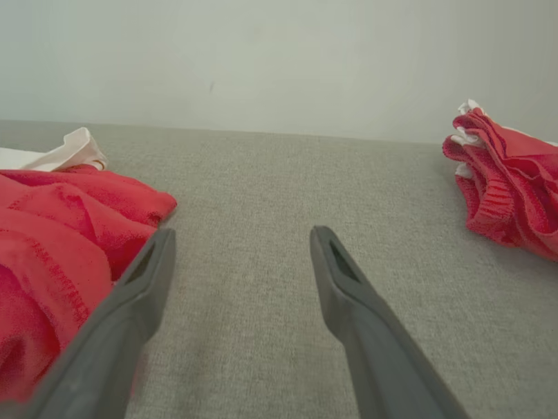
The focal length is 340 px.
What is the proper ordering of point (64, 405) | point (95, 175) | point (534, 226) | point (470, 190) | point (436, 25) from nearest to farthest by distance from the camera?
1. point (64, 405)
2. point (534, 226)
3. point (95, 175)
4. point (470, 190)
5. point (436, 25)

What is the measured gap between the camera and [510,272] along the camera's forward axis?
0.21 m

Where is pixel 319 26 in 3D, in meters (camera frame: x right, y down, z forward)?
(0.051, -0.234, 0.448)

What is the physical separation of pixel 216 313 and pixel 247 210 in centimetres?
8.9

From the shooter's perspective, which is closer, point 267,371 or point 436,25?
point 267,371

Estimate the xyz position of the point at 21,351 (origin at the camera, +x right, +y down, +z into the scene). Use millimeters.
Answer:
(-107, 59, 128)

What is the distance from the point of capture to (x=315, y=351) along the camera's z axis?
16.2 cm

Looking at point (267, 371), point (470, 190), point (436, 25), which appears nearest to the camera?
point (267, 371)

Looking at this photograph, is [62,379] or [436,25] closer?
[62,379]

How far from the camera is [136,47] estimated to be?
0.48 metres

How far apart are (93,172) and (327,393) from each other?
0.677ft

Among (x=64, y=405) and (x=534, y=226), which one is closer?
(x=64, y=405)

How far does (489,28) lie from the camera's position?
0.43 metres

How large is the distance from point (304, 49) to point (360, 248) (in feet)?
1.12

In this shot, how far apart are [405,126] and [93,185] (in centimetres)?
44.0

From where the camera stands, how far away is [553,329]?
0.595ft

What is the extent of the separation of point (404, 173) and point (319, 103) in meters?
0.24

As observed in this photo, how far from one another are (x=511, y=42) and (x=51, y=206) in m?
0.53

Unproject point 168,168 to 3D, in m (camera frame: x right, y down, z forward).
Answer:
(-0.097, -0.036, 0.291)

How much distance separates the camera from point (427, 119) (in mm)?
500

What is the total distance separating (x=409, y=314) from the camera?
18.2 cm

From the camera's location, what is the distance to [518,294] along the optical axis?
0.20 metres

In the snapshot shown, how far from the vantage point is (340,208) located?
252 millimetres
